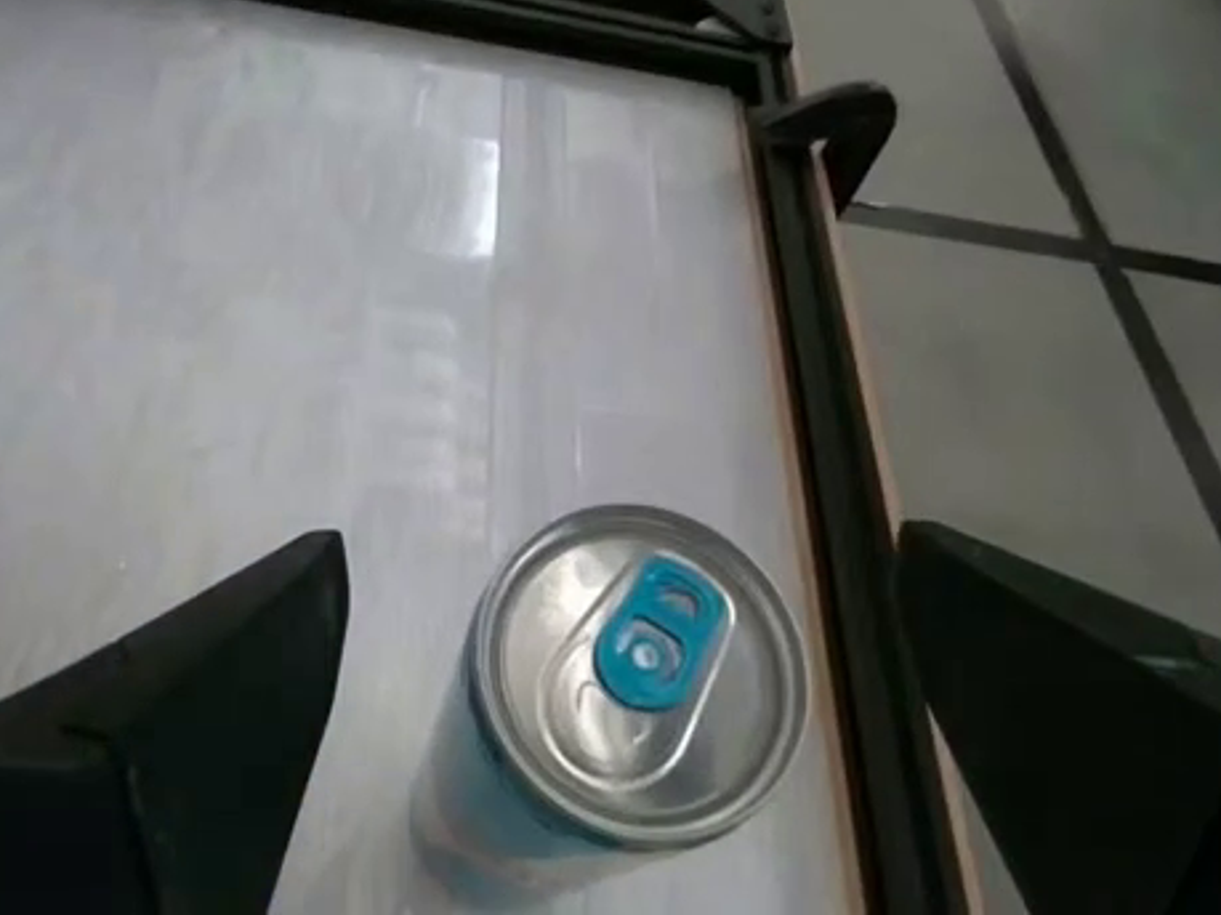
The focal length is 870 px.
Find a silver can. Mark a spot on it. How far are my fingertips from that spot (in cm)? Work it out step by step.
Where the fingertips would meet: at (620, 581), depth ≈ 10.9 cm
Silver can: at (629, 703), depth ≈ 13.0 cm
Forward = object depth - fingertip depth = 13.0 - 10.9 = 2.1 cm
Right of the fingertips ≈ 0.3 cm
Down from the fingertips ≈ 2.2 cm
Distance = √(forward² + right² + down²) = √(2.1² + 0.3² + 2.2²) = 3.1 cm
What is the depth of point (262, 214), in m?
0.345
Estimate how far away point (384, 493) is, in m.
0.288
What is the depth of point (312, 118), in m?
0.379
